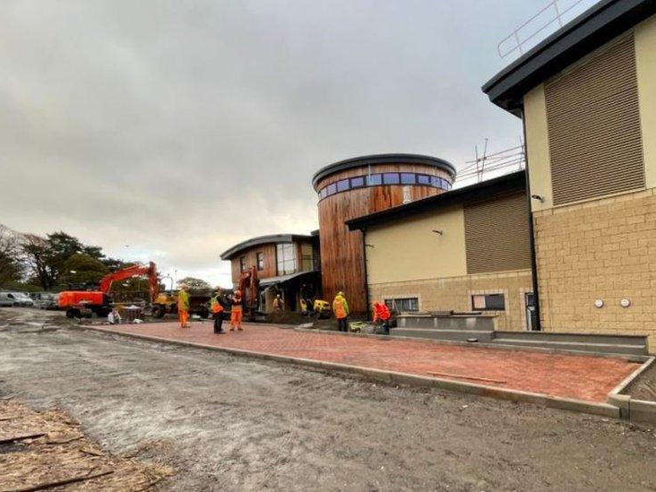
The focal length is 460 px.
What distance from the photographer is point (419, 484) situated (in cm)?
401

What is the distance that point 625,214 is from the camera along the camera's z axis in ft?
34.3

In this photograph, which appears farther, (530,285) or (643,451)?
(530,285)

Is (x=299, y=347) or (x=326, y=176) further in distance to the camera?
(x=326, y=176)

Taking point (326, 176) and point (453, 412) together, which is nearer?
point (453, 412)

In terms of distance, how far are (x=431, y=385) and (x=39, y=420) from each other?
19.0 feet

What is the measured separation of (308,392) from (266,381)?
1.34m

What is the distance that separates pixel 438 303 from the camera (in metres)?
17.8

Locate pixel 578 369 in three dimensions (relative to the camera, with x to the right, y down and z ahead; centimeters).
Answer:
(476, 235, 853)

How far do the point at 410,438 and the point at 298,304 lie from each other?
25218 millimetres

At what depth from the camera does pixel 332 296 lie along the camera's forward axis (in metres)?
26.1

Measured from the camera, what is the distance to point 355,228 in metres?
23.3

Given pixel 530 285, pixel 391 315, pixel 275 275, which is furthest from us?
pixel 275 275

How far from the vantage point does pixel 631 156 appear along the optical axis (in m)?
10.5

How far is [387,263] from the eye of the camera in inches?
818

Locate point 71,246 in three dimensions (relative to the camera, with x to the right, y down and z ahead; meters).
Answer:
(-36.73, 0.15, 66.78)

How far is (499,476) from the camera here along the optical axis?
13.7 feet

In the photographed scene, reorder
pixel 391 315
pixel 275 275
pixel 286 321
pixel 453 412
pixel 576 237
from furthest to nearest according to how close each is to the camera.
pixel 275 275 → pixel 286 321 → pixel 391 315 → pixel 576 237 → pixel 453 412

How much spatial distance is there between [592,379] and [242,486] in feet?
20.9

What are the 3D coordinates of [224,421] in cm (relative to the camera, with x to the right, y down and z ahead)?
(-134, 229, 600)

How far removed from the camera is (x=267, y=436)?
536 cm

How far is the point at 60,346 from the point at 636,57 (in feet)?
60.7

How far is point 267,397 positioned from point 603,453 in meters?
4.68
